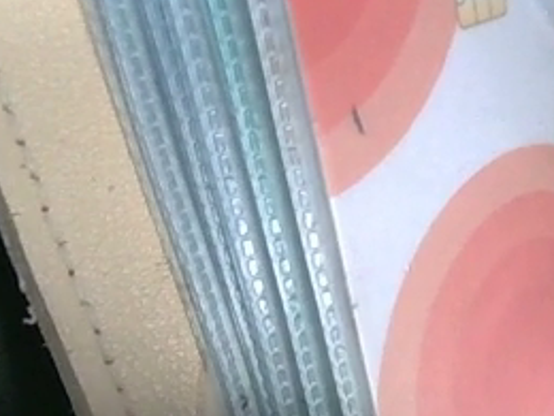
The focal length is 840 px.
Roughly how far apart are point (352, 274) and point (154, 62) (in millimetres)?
28

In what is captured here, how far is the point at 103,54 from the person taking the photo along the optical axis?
7.7 centimetres

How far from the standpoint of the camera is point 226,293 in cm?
8.3

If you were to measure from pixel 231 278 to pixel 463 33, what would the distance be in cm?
3.7

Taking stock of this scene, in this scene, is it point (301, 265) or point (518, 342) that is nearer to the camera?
point (301, 265)

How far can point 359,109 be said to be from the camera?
0.275 ft

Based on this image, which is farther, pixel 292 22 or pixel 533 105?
pixel 533 105

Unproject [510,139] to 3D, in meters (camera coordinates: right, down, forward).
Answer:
(0.028, -0.008, 0.099)

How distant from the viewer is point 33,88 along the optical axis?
7.3 centimetres

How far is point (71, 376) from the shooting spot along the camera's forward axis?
78mm

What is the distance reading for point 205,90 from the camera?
78mm

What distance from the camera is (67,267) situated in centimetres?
7.6

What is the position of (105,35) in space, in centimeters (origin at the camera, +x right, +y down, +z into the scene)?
(-1.5, -1.5, 7.6)

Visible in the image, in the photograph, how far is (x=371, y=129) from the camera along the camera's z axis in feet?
0.280

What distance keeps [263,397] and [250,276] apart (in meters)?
0.014

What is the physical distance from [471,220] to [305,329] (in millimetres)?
25

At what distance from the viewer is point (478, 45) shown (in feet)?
0.306

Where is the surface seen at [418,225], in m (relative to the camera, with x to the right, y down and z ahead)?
(0.016, 0.002, 0.091)

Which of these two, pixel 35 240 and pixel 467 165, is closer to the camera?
pixel 35 240
